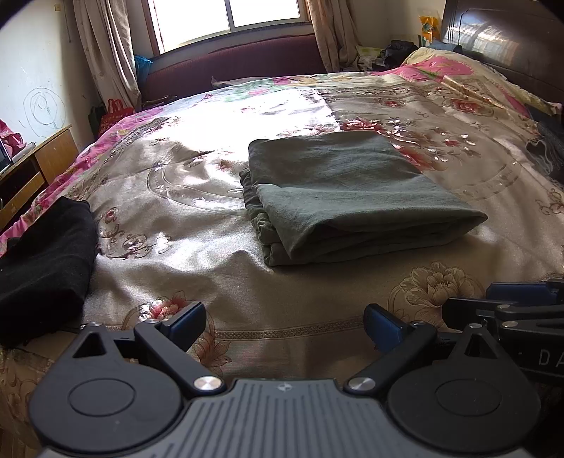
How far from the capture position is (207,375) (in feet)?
0.21

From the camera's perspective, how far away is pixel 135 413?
44 mm

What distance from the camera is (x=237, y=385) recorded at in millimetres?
61

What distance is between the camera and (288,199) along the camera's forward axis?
20.7 centimetres

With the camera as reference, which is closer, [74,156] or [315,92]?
[315,92]

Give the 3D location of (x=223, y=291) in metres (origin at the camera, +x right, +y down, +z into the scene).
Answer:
(-0.048, 0.038, 0.203)

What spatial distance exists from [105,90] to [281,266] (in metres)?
2.61

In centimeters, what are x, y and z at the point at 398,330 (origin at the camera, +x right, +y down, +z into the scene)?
(4.8, 3.6, 9.9)

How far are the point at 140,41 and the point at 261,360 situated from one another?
2790mm

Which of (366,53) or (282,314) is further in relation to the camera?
(366,53)

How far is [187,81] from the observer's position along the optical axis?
6.005ft

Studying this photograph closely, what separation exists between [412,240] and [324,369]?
0.399 ft

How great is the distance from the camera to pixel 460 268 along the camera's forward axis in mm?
171

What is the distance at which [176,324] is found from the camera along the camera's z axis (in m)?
0.11

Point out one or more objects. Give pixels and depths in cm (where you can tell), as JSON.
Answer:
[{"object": "dark headboard", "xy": [511, 42]}, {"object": "floral bedspread", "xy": [176, 268], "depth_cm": 22.4}, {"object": "folded black garment", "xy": [42, 261]}]

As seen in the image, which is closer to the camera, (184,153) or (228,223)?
(228,223)

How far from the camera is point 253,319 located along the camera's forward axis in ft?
0.61

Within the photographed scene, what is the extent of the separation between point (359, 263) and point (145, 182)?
0.38 meters
